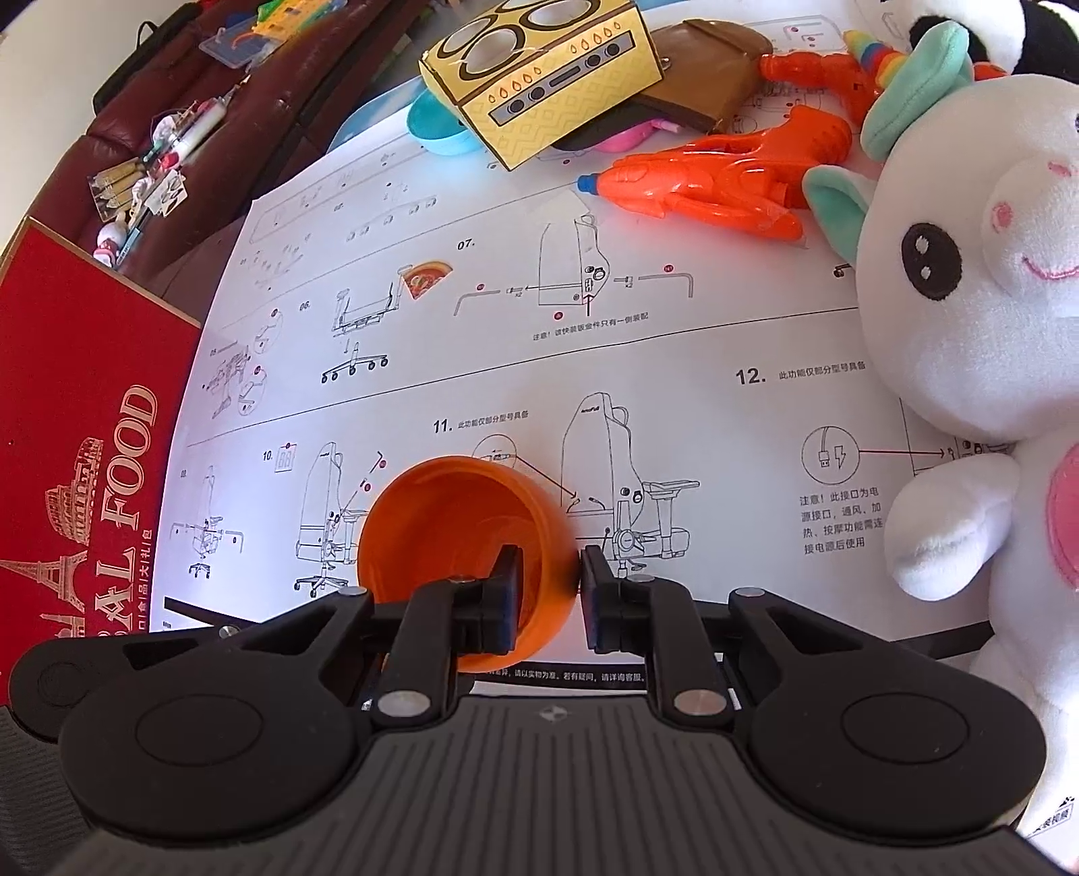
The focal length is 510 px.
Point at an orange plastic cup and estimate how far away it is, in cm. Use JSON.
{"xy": [447, 515], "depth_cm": 15.8}
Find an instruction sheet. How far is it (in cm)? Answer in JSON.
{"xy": [410, 305], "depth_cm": 26.3}
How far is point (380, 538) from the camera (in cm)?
14.5
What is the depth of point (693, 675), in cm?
6.3
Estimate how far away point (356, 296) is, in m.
0.288
